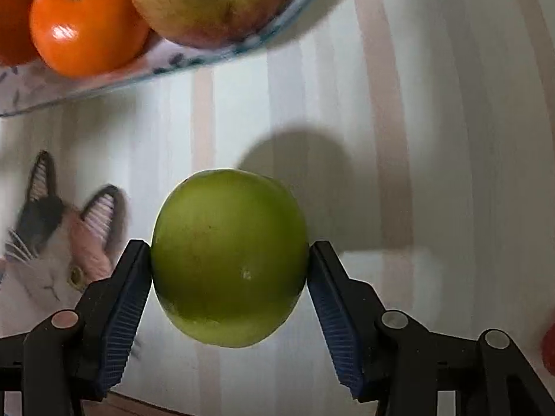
A time-of-flight sensor at the camera times light round trips. Which gives the shorter round trip: the orange at 87,29 or the round green apple at 229,240? The round green apple
Suppose a detector swapped the horizontal pixel positions of the orange at 87,29 and the round green apple at 229,240, with x growing rightward. Would the x-value it gives the orange at 87,29 be too small or too large? Too large
Suppose the picture is mirrored top-to-bottom. Is the round green apple at 229,240 then to the right or left of the orange at 87,29? Right
Considering only the round green apple at 229,240 and the orange at 87,29, is the orange at 87,29 in the background or the foreground? The background
